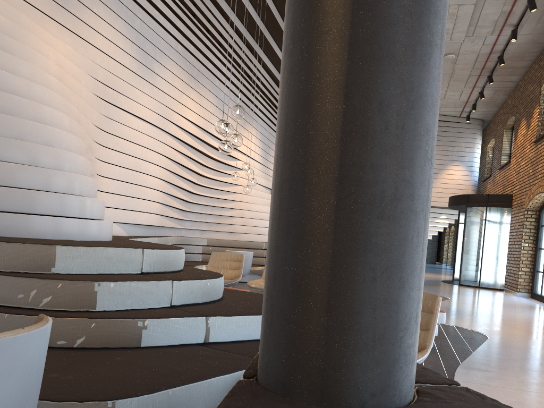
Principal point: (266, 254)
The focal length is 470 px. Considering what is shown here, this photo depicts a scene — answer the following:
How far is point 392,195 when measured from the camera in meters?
0.95

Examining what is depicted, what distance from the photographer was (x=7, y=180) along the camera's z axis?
131 inches

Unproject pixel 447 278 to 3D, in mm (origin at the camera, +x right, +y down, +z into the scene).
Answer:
(6774, 879, 17579)

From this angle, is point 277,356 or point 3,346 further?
point 3,346

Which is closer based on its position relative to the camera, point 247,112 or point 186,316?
point 186,316

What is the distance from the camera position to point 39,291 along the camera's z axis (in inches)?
100

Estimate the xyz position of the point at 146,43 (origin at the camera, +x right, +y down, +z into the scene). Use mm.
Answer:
(-1633, -2871, 6362)

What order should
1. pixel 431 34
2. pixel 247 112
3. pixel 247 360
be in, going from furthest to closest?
pixel 247 112 > pixel 247 360 > pixel 431 34

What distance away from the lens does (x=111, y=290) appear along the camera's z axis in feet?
8.76

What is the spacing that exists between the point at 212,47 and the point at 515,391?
738 cm

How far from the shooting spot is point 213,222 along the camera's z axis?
10.4 metres

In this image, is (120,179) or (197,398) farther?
(120,179)

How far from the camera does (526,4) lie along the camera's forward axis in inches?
375

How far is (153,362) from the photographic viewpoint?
2.37 m

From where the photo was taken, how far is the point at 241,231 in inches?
426

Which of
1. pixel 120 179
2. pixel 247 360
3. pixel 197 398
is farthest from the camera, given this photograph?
pixel 120 179

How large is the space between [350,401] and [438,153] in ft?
61.4

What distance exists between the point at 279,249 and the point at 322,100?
1.08 ft

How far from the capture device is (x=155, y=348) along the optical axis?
2.64 meters

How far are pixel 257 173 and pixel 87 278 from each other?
925cm

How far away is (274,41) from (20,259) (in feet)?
32.0

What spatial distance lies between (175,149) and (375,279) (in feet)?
23.4

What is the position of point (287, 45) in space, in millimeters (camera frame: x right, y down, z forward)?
(46, -471, 1056)
